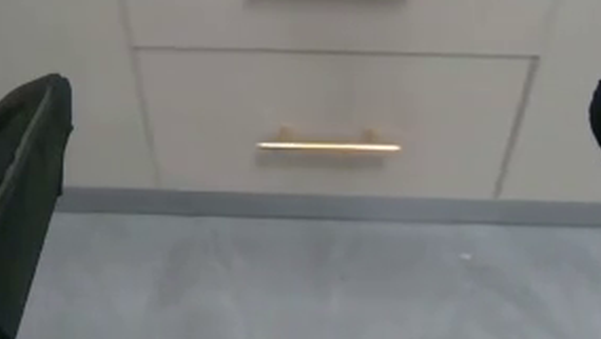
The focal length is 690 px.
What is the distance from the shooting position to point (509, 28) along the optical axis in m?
0.641

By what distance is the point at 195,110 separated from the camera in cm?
73.0

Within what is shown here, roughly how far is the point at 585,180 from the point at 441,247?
198mm

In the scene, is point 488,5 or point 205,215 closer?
point 488,5

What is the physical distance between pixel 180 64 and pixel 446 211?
1.364ft

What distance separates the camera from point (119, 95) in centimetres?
72.2

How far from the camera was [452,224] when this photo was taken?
931 mm

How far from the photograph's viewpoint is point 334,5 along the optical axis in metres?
0.629

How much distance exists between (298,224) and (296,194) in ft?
0.334

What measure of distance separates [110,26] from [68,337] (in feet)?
1.201

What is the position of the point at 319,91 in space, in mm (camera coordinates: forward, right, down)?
(703, 20, -80)

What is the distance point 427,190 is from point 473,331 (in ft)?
0.572

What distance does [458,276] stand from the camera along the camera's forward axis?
0.874 m

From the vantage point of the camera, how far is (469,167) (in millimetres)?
778

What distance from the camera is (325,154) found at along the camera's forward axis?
0.767 m

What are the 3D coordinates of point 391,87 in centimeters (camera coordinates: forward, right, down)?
(69.6, 9.2, -8.3)

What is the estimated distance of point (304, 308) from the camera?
2.741ft

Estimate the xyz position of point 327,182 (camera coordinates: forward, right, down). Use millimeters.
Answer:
(802, 32, 14)

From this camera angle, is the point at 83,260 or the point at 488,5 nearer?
the point at 488,5

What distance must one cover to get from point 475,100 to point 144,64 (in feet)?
1.104

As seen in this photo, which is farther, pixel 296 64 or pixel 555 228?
pixel 555 228
